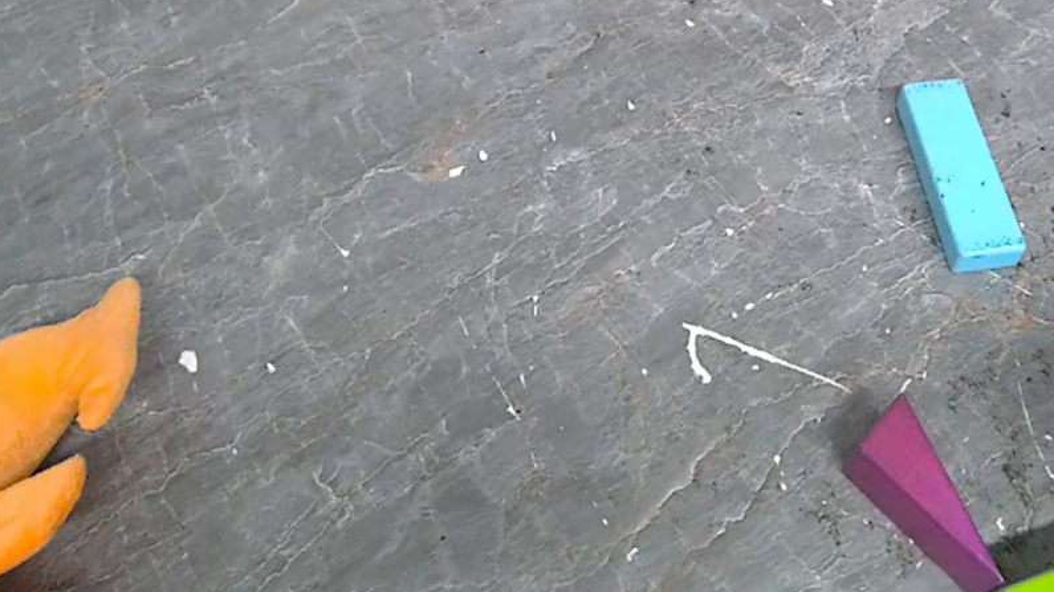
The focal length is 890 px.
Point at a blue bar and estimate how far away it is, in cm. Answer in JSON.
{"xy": [956, 166], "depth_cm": 38.2}
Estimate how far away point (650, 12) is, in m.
0.45
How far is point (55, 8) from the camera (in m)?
0.46
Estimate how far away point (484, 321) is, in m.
0.36
